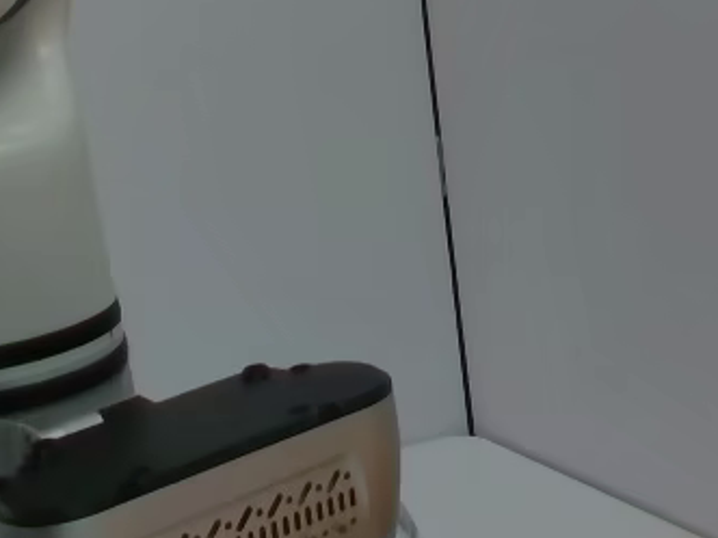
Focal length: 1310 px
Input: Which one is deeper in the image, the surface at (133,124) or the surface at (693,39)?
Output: The surface at (133,124) is further.
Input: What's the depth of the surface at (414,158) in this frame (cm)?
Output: It's roughly 97.9 cm from the lens.
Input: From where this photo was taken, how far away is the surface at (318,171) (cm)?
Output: About 95.2 cm.
